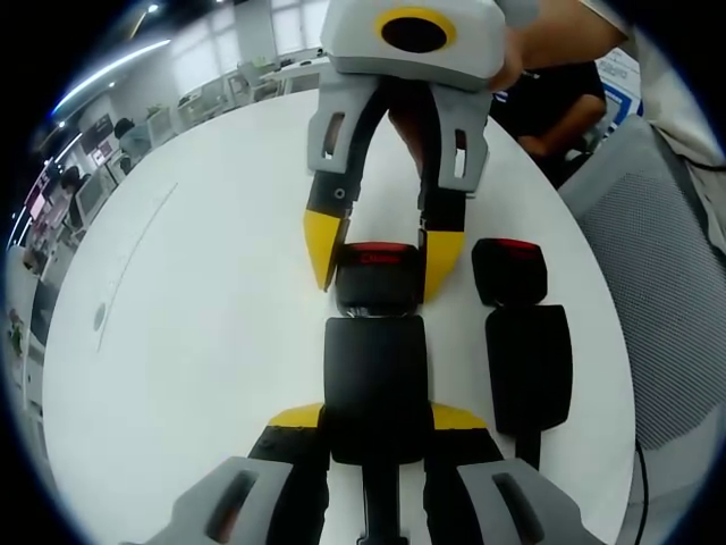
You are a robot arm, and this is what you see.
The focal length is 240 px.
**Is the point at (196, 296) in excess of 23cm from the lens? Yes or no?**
no

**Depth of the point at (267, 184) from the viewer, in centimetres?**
Depth: 22.3cm.

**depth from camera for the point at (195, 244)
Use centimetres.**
18.4cm, roughly.

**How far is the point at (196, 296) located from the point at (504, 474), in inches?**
Around 8.4in, point to point.

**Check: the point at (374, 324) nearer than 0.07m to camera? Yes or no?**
no

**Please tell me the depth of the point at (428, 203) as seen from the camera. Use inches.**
It's roughly 4.7in from the lens.

